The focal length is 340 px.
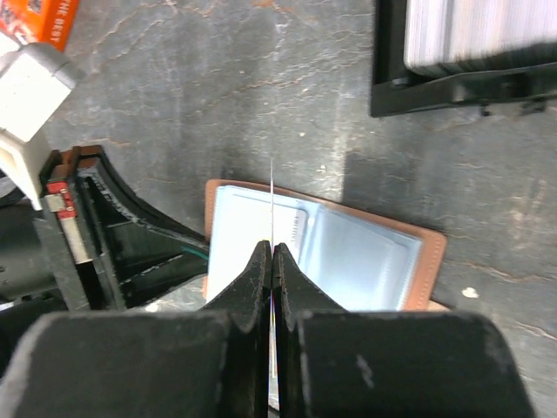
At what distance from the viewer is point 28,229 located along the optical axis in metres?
0.182

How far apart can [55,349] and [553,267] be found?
0.211m

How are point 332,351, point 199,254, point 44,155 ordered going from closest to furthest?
point 332,351
point 44,155
point 199,254

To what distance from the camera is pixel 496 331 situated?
0.112 feet

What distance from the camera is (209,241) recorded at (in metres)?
0.253

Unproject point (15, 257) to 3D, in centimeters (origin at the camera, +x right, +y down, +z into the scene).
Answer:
(-13.9, 2.5, 17.9)

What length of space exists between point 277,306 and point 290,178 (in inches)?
6.08

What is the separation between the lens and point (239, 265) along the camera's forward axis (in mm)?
246

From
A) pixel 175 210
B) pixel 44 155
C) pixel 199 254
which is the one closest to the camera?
pixel 44 155

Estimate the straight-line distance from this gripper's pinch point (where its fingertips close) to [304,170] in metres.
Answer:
0.091

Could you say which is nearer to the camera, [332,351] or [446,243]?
[332,351]

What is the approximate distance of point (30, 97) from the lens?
0.154 m

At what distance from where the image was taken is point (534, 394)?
0.602 feet

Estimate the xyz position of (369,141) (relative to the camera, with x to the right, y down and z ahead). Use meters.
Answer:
(0.055, -0.041, 0.202)

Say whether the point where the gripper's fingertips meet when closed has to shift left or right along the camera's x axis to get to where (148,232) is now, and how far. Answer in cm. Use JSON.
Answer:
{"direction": "left", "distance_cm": 8.0}

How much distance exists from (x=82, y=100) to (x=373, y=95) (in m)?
0.290

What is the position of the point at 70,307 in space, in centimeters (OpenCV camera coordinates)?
(-11.7, 5.5, 19.1)

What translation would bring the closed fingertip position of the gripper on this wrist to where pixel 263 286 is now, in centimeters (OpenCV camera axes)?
(-0.2, 0.4, -5.3)

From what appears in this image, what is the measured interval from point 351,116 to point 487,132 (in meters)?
0.073

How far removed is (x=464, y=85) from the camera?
109mm

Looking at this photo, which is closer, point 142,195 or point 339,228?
point 339,228

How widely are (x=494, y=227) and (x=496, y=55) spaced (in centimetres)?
9.4

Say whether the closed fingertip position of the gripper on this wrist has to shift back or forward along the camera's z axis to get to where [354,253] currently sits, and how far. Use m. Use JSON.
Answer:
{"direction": "forward", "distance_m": 0.069}

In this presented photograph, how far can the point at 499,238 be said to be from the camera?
0.178m

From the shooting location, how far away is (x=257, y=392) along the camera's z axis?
64 mm

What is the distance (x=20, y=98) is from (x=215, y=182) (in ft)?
0.436
